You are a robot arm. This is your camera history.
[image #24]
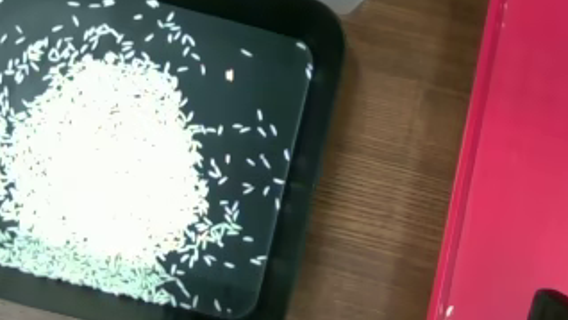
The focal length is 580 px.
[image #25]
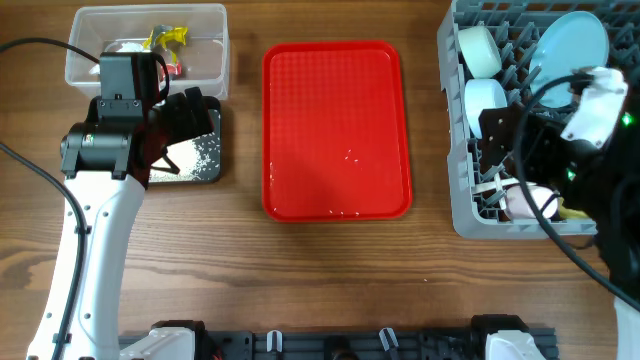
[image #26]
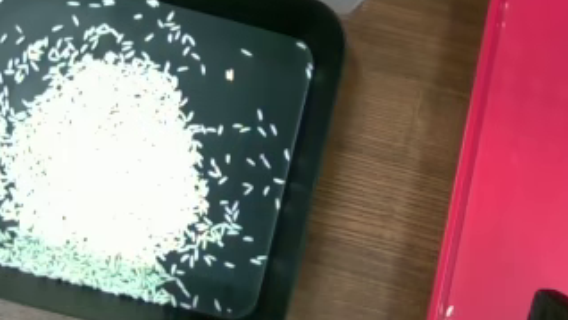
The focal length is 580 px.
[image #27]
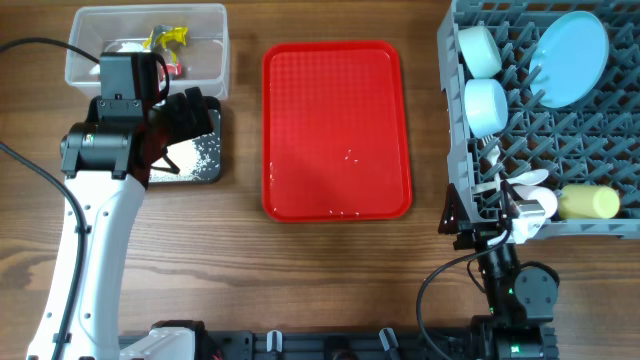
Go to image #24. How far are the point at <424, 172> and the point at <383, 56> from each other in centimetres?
7.4 cm
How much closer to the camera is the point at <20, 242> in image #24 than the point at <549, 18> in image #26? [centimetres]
5.4 cm
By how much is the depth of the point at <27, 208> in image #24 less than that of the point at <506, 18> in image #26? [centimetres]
4.9 cm
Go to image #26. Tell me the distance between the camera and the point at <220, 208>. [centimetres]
32.8 cm
